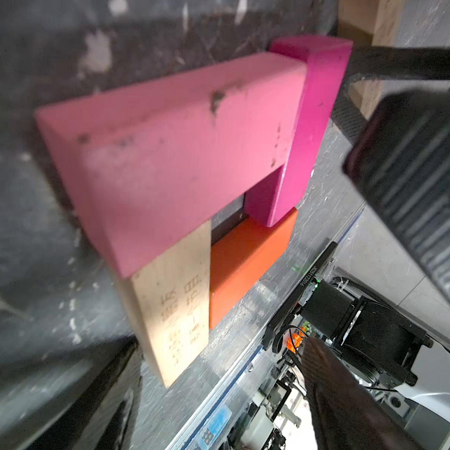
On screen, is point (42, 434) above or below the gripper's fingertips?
Below
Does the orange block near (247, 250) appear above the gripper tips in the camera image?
Yes
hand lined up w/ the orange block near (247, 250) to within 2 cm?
No
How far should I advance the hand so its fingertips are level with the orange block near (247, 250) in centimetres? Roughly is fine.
2
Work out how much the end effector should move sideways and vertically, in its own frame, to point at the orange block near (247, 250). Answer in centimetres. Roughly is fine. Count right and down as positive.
(1, -3)
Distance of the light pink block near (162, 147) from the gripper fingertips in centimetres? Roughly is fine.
8
